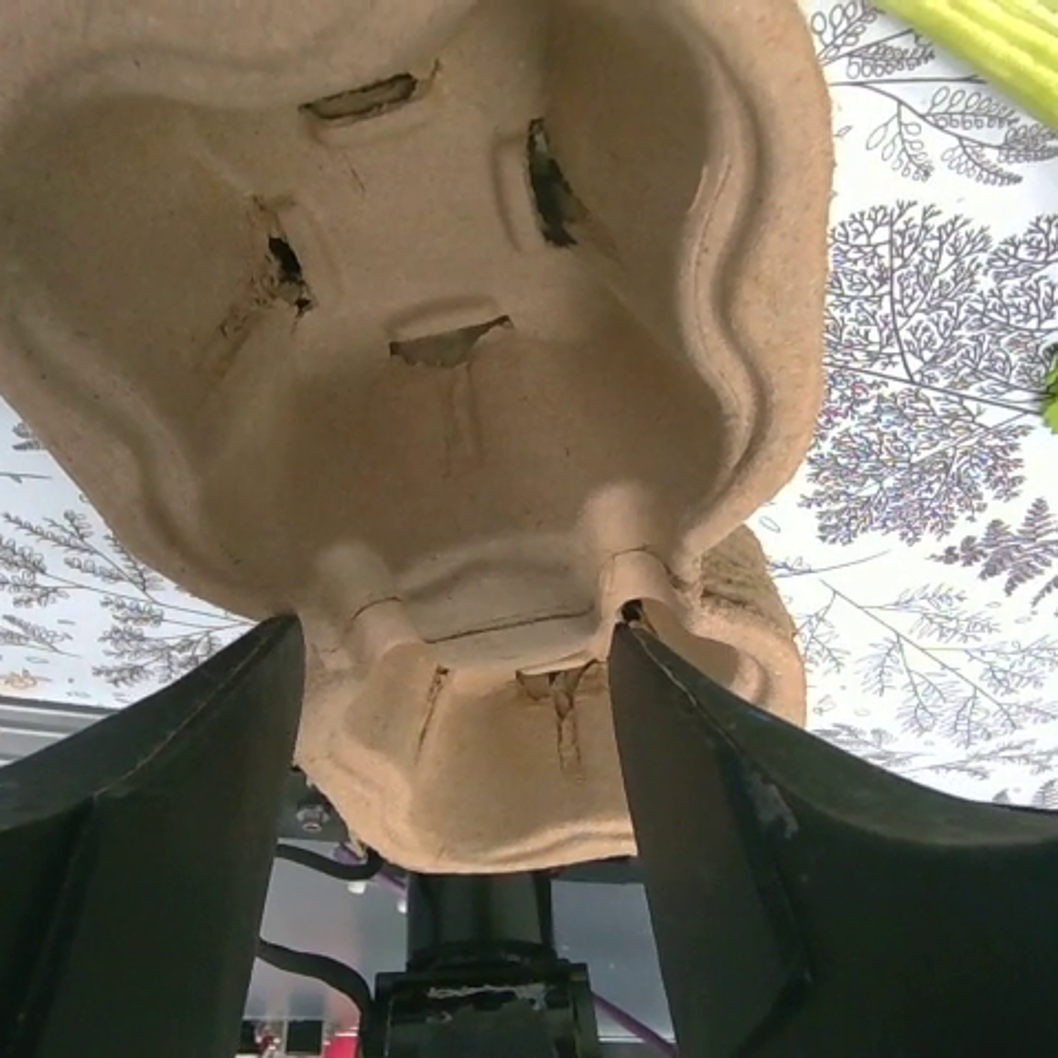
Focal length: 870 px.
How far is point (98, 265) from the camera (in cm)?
10.5
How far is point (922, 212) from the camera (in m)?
0.170
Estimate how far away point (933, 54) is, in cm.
14.7
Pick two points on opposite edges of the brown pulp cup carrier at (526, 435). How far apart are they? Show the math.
True size ≈ 10.0 cm
Endpoints: (40, 435), (810, 435)
Size in pixels = 810 − 40 = 770 px
